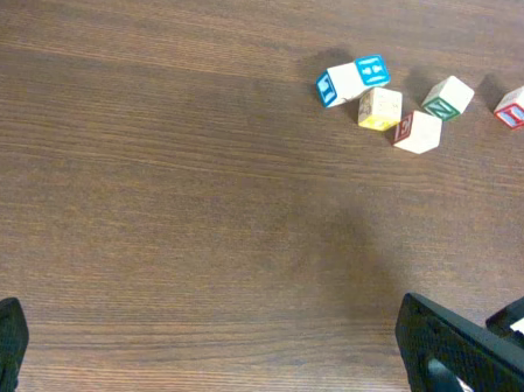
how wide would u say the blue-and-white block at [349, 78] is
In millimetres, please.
Around 34 millimetres
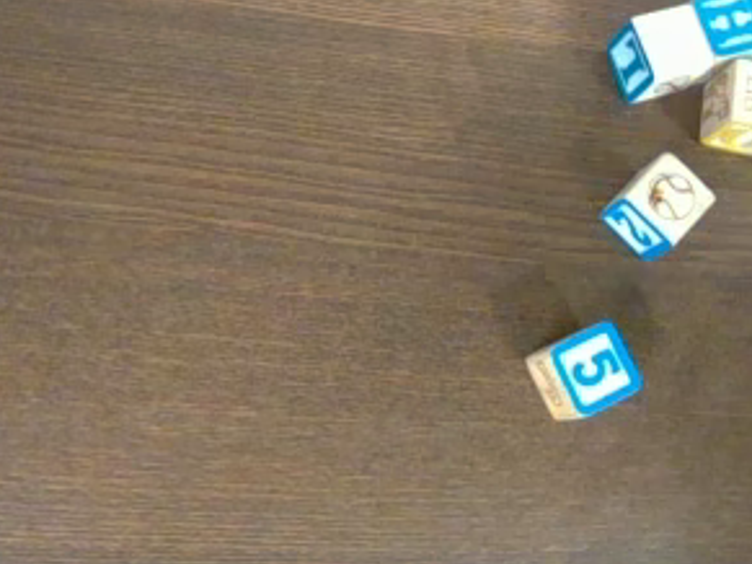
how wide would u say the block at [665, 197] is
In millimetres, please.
Around 40 millimetres
